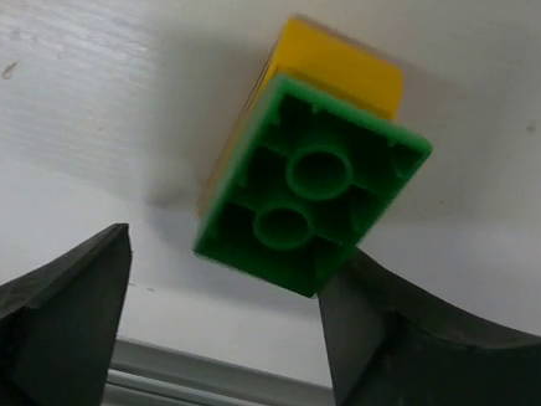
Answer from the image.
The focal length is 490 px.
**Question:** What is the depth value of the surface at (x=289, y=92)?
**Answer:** It's 3.7 in away.

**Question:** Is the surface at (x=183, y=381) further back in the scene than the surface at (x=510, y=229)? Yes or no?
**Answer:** Yes

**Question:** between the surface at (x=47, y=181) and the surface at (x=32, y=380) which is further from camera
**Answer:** The surface at (x=47, y=181) is the more distant one.

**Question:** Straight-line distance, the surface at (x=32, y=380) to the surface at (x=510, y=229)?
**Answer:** Somewhere around 5.6 in.

